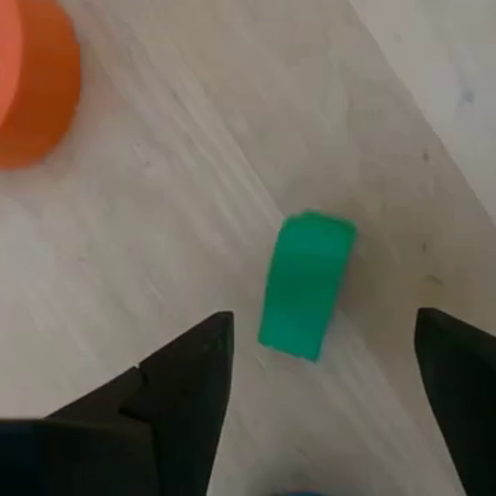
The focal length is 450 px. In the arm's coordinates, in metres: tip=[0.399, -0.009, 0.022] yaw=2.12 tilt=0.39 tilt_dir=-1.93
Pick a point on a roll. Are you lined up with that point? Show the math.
Roll: at (0, 130)
Spot straight below the gripper: (324, 324)
Offset right in the image: about -0.089 m
Offset up in the image: about 0.051 m
Image right, in the arm's axes = (cos(yaw), sin(yaw)) = (cos(2.12), sin(2.12)) = (-0.522, 0.853)
Image up, in the arm's axes = (-sin(yaw), cos(yaw)) = (-0.853, -0.522)
Move = offset right * image right + offset up * image up = -0.089 * (-0.522, 0.853) + 0.051 * (-0.853, -0.522) = (0.003, -0.103) m
Target = tip + move = (0.399, -0.009) + (0.003, -0.103) = (0.402, -0.112) m
Length of the move = sqrt(0.003^2 + (-0.103)^2) = 0.103 m
Lined up (within 0.02 m)? 0.103 >= 0.02, so no
